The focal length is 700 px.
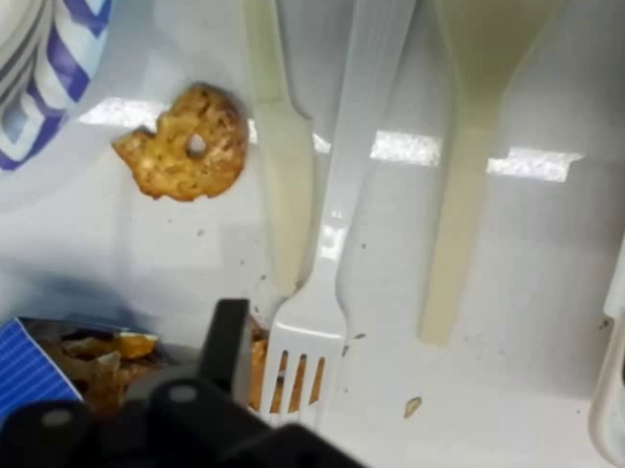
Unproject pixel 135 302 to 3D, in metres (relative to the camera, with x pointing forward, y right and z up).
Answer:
(0.251, -0.064, -0.025)

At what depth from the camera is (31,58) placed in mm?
192

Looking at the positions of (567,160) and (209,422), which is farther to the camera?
(567,160)

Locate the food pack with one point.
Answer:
(16,402)

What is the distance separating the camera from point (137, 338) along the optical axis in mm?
244

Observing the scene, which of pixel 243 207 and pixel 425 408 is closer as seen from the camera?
pixel 243 207

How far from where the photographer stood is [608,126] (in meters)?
0.216

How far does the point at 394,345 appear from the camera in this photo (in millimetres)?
254

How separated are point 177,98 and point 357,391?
4.96 inches

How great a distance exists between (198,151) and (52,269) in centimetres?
7.1

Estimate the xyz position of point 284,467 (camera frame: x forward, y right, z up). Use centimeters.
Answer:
(8.8, -0.4, -3.0)

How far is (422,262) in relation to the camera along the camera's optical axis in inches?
9.40

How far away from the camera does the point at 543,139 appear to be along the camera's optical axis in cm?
21.8

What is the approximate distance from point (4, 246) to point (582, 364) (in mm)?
210

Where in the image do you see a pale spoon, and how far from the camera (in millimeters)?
(465, 169), 224 millimeters

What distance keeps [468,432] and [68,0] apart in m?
0.204

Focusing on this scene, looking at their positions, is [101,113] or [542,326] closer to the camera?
[101,113]

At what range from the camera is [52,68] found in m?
0.179

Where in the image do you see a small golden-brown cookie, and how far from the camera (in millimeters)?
(191, 144), 224 millimeters

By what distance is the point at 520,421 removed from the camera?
0.872ft
